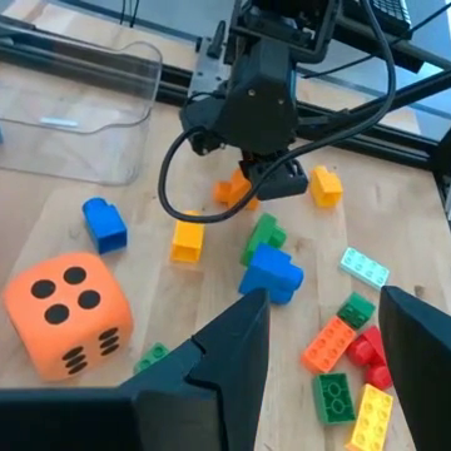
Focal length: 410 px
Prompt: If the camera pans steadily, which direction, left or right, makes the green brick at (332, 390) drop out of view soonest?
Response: left

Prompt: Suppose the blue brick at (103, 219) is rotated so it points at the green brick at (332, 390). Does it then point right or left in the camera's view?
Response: right

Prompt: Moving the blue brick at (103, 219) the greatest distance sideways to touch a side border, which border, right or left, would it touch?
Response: right

